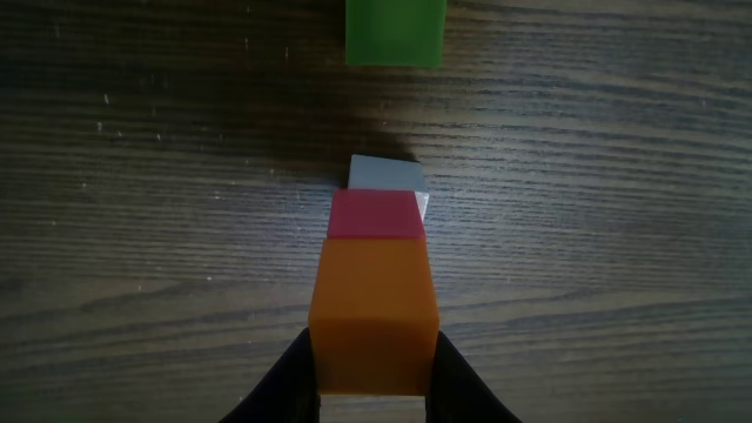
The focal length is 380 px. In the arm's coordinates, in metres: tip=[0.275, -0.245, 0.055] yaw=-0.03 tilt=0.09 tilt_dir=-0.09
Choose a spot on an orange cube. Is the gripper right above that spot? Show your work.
Orange cube: at (374, 311)
Where the gripper would land: (368, 353)
Offset right in the image ≈ 0.001 m
Offset up in the image ≈ 0.021 m
Image right, in the arm's axes = (cos(yaw), sin(yaw)) = (cos(-0.03), sin(-0.03)) = (1.000, -0.030)
Image up, in the arm's axes = (-sin(yaw), cos(yaw)) = (0.030, 1.000)
Move = offset right * image right + offset up * image up = 0.001 * (1.000, -0.030) + 0.021 * (0.030, 1.000) = (0.002, 0.021) m
Goal = tip + move = (0.275, -0.245) + (0.002, 0.021) = (0.277, -0.224) m
Length of the move = sqrt(0.002^2 + 0.021^2) = 0.021 m
Lined up (within 0.02 m)? 0.021 >= 0.02, so no
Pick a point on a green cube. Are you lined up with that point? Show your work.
Green cube: at (395, 27)
Where the gripper would land: (368, 353)
Offset right in the image ≈ 0.009 m
Offset up in the image ≈ 0.073 m
Image right, in the arm's axes = (cos(yaw), sin(yaw)) = (cos(-0.03), sin(-0.03)) = (1.000, -0.030)
Image up, in the arm's axes = (-sin(yaw), cos(yaw)) = (0.030, 1.000)
Move = offset right * image right + offset up * image up = 0.009 * (1.000, -0.030) + 0.073 * (0.030, 1.000) = (0.011, 0.073) m
Goal = tip + move = (0.275, -0.245) + (0.011, 0.073) = (0.286, -0.172) m
Length of the move = sqrt(0.011^2 + 0.073^2) = 0.074 m
Lined up (within 0.02 m)? 0.074 >= 0.02, so no
